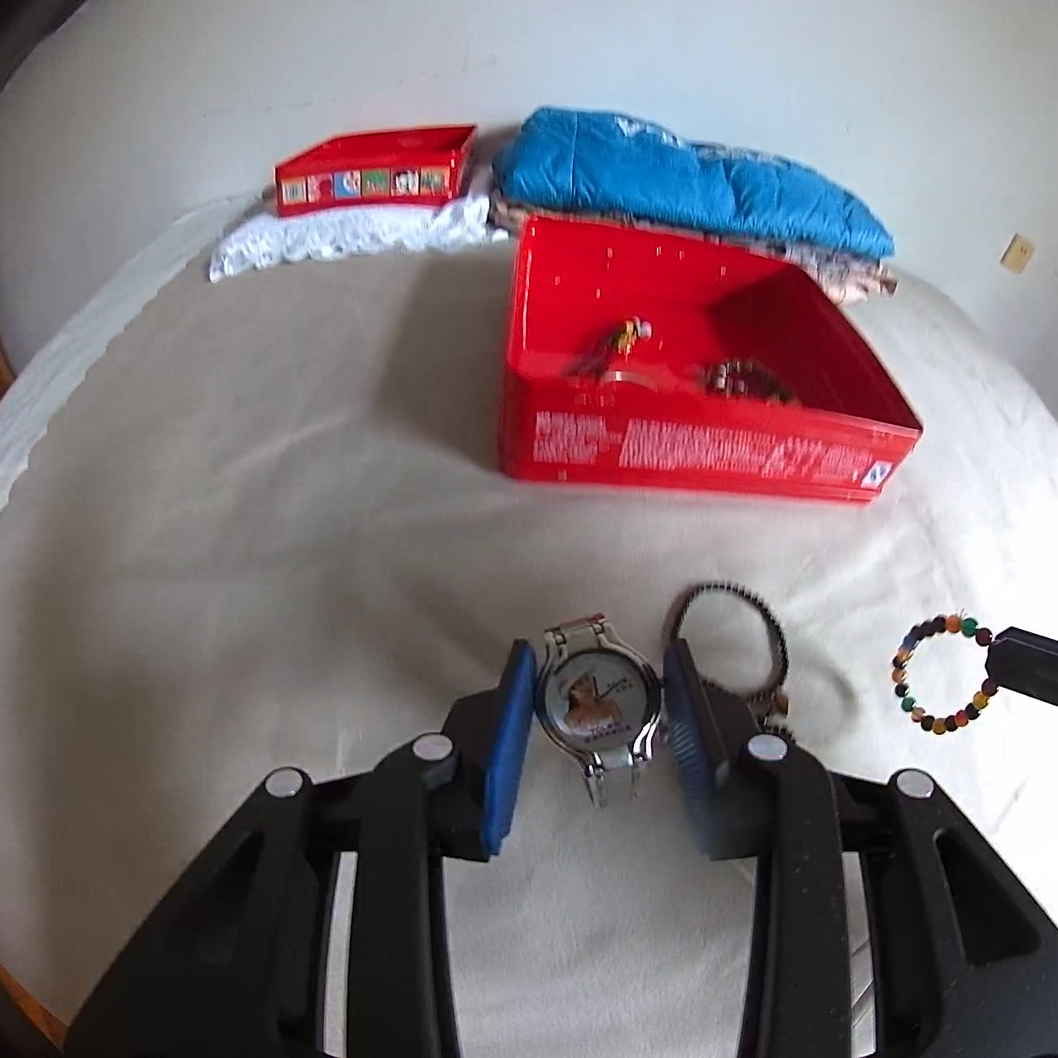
(1) how wide would u say the wristwatch is
Solution: 3.1 cm
(2) Checking: how far is the box at x=404, y=167 from my camera right now?
Solution: 40.3 cm
